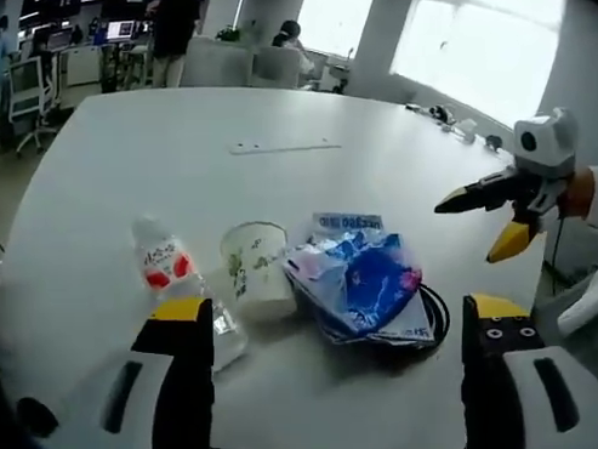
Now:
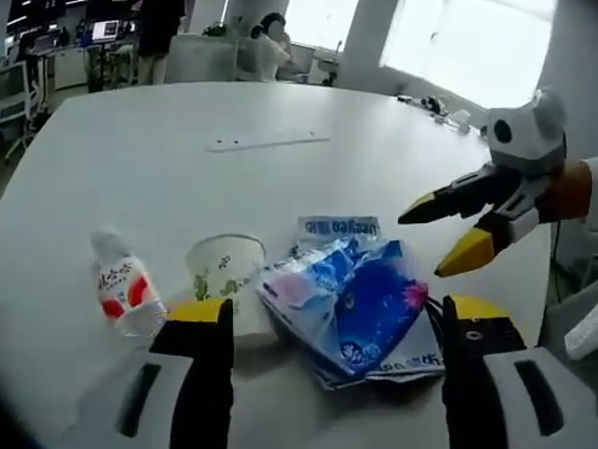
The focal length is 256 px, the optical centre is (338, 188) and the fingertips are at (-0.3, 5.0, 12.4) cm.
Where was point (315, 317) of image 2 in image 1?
[328, 286]
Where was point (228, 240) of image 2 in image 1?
[258, 227]
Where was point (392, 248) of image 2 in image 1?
[392, 240]
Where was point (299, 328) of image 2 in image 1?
[315, 295]
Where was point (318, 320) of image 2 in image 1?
[331, 288]
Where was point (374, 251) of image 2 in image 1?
[376, 242]
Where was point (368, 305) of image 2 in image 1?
[370, 282]
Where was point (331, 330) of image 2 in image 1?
[342, 295]
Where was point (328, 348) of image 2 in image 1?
[338, 309]
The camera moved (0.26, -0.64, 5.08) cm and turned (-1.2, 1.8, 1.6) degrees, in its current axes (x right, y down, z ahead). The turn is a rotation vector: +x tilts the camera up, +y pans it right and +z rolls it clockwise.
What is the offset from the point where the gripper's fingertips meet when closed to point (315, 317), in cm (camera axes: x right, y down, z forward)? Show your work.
Same point in image 1: (328, 286)
Lens distortion: too large to triangulate
Estimated depth ≈ 14.5 cm
Right of the camera ≈ -1.4 cm
Down from the camera ≈ 8.0 cm
From the fingertips = (right, down, depth) - fingertips = (-1.4, 8.0, 14.5) - (-0.3, 5.0, 12.4) = (-1.1, 3.0, 2.1) cm
Between the fingers? no
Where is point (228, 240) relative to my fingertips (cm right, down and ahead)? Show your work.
Same point in image 1: (258, 227)
Lens distortion: too large to triangulate
Estimated depth ≈ 18.4 cm
Right of the camera ≈ -8.6 cm
Down from the camera ≈ 4.1 cm
From the fingertips = (right, down, depth) - fingertips = (-8.6, 4.1, 18.4) - (-0.3, 5.0, 12.4) = (-8.3, -0.9, 6.0) cm
Between the fingers? no
